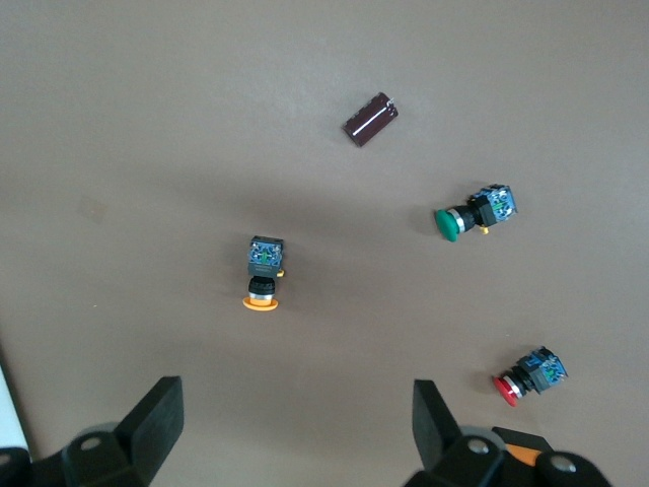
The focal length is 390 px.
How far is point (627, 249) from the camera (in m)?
0.459
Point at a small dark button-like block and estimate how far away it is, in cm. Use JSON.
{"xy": [379, 112], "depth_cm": 39.0}
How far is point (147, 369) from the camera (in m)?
0.485
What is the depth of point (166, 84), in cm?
40.3
